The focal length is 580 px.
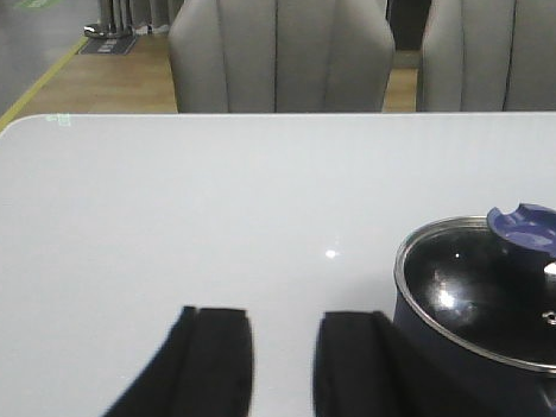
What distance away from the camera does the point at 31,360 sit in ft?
1.539

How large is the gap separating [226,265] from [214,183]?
0.163 meters

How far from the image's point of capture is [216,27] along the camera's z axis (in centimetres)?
124.5

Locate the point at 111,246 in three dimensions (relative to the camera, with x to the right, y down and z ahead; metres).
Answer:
(-0.171, 0.039, 0.600)

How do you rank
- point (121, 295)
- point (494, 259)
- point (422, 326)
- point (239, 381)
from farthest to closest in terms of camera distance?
point (121, 295), point (494, 259), point (422, 326), point (239, 381)

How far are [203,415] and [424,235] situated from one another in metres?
0.406

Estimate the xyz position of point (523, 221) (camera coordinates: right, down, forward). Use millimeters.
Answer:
(169, 9, 401)

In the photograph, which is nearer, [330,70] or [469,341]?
[469,341]

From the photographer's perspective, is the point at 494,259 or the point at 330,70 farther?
the point at 330,70

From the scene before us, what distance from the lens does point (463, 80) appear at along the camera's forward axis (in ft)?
4.232

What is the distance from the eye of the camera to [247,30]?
127.9cm

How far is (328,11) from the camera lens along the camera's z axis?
1.262 m

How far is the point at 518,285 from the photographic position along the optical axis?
39.6 cm

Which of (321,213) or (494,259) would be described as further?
(321,213)

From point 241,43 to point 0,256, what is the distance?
832 millimetres

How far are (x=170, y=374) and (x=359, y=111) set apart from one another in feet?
4.034

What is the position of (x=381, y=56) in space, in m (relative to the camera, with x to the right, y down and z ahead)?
(0.217, -0.317, 1.214)

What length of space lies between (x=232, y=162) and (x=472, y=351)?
0.460 metres

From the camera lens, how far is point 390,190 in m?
0.700

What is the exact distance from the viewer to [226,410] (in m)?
0.087

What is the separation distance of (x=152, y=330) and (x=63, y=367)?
0.241 feet

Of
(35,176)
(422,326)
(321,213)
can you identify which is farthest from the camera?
(35,176)

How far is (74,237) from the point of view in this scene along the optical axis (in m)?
0.614
